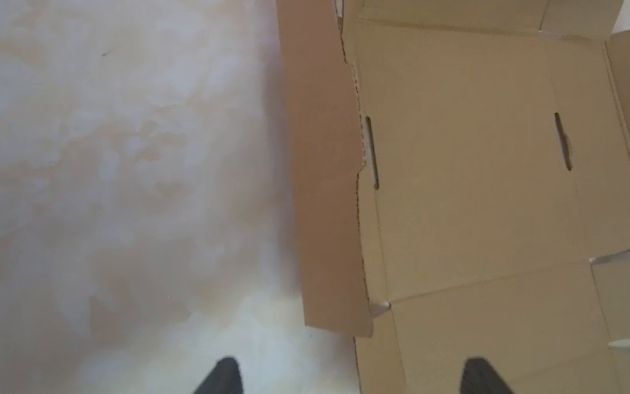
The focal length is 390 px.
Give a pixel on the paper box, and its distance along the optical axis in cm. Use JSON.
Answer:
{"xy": [466, 169], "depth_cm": 24.0}

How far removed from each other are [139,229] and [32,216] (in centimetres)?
4.2

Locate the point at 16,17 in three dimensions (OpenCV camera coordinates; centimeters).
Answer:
(-13.9, -7.9, 19.1)

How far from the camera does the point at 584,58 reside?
27.9 cm

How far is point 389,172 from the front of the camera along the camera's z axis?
22.6 cm

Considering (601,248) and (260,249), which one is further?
(601,248)

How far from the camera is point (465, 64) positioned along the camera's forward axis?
250 millimetres

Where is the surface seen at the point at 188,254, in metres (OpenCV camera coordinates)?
(-0.057, 0.024, 0.193)

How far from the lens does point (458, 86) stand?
0.246 meters

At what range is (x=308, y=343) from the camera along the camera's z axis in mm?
200

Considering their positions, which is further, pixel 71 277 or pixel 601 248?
pixel 601 248

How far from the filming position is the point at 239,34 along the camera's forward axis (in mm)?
217

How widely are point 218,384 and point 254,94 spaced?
15.3 cm

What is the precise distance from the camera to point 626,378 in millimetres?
245

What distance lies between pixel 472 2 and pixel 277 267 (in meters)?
0.194

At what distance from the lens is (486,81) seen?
0.830ft

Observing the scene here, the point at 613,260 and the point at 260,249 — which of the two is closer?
the point at 260,249

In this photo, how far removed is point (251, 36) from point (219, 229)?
0.332 ft
